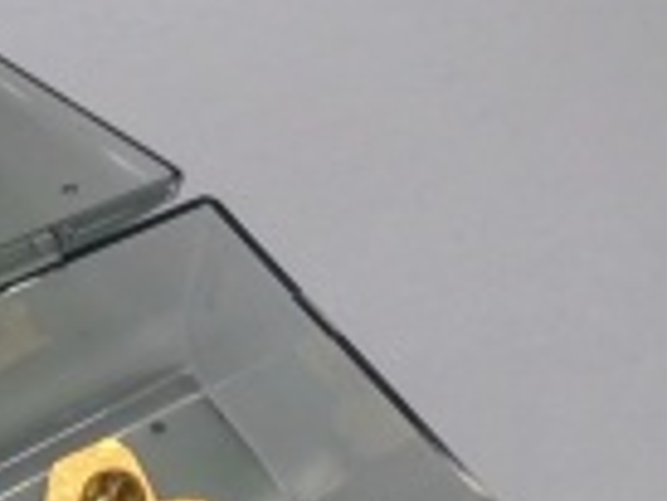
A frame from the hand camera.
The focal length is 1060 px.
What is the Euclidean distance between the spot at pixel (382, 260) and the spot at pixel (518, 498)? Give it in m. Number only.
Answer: 0.07
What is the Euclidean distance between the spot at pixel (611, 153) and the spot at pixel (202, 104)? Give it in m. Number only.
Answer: 0.12
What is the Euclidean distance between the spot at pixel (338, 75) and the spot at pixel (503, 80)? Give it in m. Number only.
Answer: 0.05
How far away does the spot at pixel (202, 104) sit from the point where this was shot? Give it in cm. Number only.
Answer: 27
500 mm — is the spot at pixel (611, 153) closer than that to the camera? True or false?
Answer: true
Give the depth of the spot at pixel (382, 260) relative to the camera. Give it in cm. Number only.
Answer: 25
